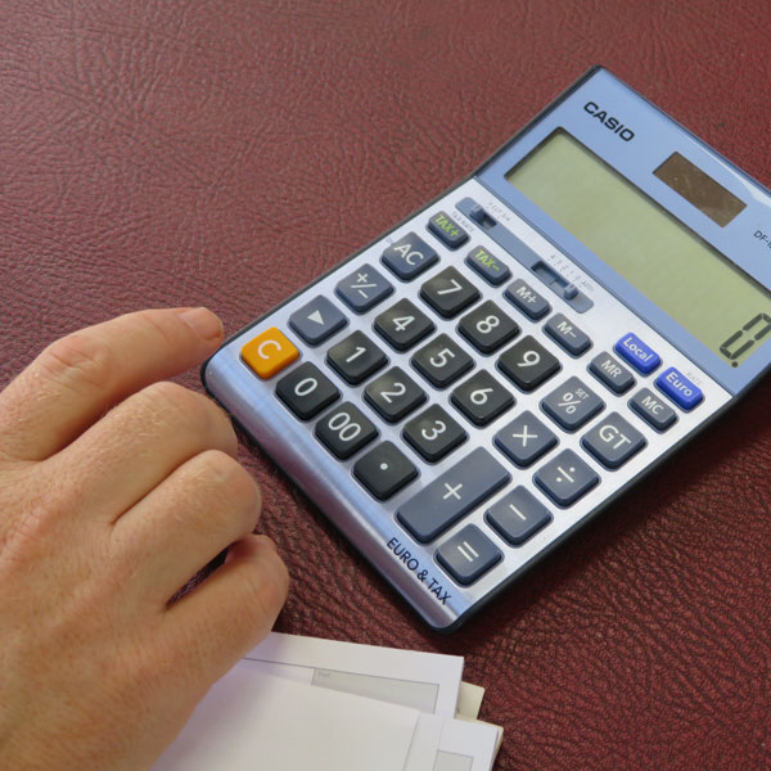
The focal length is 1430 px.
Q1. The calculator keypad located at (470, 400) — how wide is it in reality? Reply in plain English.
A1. Probably around 10.8 cm.

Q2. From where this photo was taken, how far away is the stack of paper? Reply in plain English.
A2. Roughly 40.0 cm from the viewpoint.

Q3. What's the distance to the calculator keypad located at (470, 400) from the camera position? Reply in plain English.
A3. 44.4 cm.

